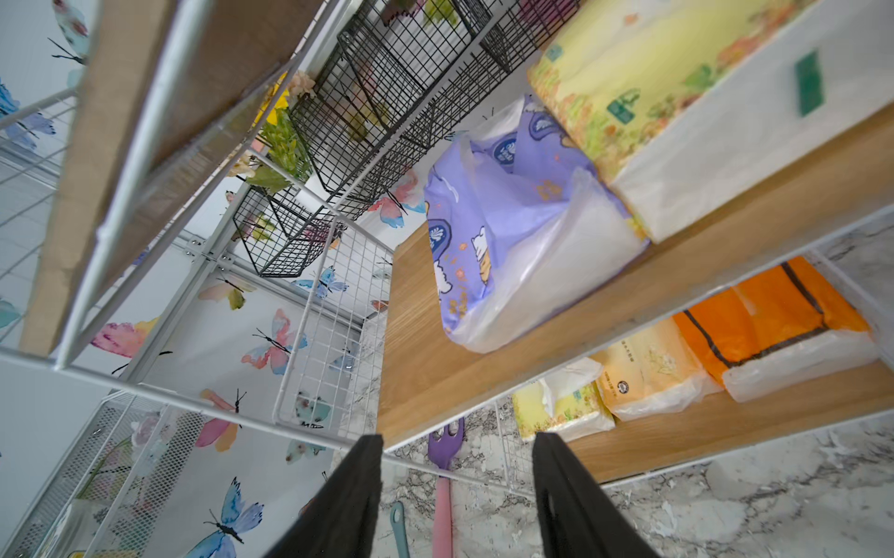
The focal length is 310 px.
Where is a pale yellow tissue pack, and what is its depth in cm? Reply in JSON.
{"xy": [582, 417], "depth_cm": 30.9}
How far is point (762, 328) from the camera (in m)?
0.23
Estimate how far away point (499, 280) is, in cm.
14.3
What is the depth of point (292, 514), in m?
0.66
